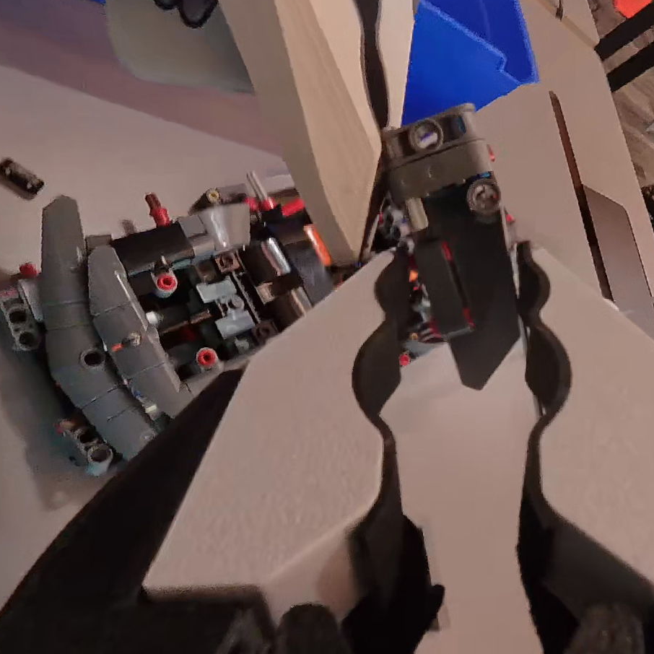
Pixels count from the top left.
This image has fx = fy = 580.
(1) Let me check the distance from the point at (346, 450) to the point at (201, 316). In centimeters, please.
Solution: 16.9 centimeters
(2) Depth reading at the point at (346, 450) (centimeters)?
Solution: 8.1 centimeters
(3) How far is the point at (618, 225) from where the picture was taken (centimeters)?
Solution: 59.0 centimeters
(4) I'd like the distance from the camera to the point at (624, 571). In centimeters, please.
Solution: 5.9 centimeters
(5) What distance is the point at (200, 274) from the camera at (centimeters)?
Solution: 25.3 centimeters
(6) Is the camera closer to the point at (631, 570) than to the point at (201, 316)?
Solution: yes
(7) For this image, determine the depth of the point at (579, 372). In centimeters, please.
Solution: 8.6 centimeters
